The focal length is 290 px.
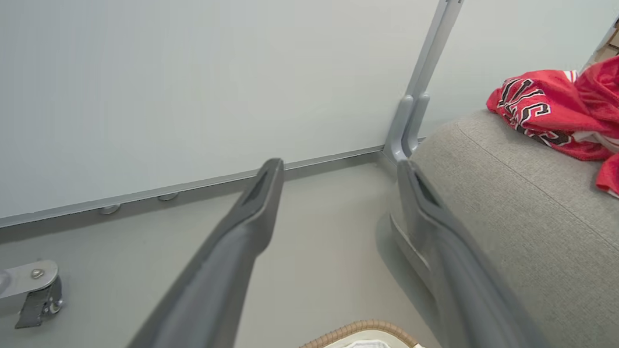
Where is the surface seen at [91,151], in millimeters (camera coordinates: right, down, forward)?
(-339, -36, 455)

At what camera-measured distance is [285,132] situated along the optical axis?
0.603 m

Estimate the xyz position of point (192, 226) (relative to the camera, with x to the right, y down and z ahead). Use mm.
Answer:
(-235, 105, 599)

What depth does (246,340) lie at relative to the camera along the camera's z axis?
18.18 inches

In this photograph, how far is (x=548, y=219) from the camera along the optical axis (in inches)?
12.18

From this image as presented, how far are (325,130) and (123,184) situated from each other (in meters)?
0.407

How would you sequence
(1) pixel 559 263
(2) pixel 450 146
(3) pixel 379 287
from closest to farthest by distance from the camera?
(1) pixel 559 263
(2) pixel 450 146
(3) pixel 379 287

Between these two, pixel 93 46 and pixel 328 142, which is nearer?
pixel 93 46

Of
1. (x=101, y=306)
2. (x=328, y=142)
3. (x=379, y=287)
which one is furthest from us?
(x=328, y=142)

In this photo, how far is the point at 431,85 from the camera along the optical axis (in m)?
0.713

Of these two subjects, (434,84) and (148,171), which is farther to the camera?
(434,84)

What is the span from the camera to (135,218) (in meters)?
0.594

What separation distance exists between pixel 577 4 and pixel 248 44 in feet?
3.416

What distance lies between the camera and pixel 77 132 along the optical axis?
426mm

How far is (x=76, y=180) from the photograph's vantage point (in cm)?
47.6

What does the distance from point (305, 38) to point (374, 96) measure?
0.783 ft

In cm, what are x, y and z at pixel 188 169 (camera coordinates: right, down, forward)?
(-23.0, -0.9, 56.2)

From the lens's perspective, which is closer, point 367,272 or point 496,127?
point 496,127

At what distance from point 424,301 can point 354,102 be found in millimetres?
438

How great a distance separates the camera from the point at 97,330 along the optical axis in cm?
44.4

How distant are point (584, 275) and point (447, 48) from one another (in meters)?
0.566

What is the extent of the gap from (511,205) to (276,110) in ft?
1.381

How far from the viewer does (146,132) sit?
18.65 inches
